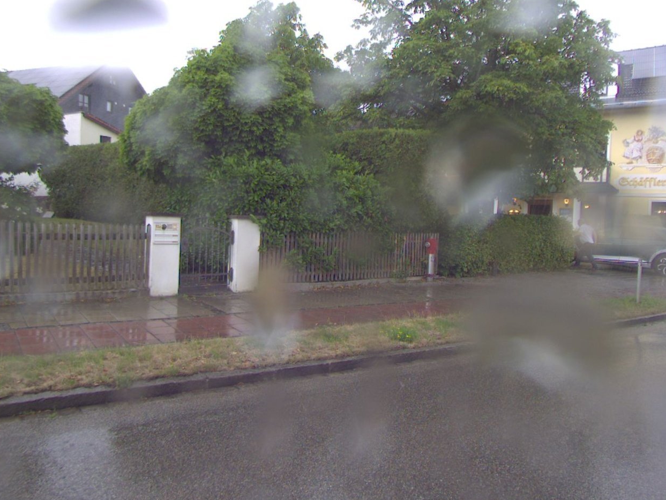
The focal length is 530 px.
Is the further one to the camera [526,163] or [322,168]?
[526,163]

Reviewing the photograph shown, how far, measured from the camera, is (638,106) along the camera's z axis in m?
25.5

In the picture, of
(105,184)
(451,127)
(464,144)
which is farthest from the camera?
(105,184)

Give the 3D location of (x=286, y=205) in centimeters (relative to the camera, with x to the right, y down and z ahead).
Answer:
(-88, -82, 990)

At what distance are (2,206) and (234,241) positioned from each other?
5229 millimetres

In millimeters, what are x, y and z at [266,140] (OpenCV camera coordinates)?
(-1228, -1931, 9528)

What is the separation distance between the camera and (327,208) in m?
10.6

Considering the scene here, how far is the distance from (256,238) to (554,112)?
9.45 m

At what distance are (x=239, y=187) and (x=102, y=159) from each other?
12712 millimetres

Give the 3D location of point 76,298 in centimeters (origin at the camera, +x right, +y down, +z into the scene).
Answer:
(-382, 70, 753)

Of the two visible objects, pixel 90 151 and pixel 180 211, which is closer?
pixel 180 211

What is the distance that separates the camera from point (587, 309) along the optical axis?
9812 mm

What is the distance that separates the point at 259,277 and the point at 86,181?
45.5 ft

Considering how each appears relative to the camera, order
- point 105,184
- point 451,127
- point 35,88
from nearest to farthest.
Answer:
1. point 35,88
2. point 451,127
3. point 105,184

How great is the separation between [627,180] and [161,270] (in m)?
24.1

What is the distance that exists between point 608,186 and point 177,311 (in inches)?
878

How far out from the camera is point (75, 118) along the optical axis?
2378 cm

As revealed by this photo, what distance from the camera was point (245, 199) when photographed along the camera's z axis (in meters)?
9.43

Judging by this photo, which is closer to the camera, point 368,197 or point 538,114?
point 368,197

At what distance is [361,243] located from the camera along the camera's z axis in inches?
455

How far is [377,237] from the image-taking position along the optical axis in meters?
11.8

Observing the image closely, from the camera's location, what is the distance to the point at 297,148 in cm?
1030

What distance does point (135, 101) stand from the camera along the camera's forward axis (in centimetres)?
956
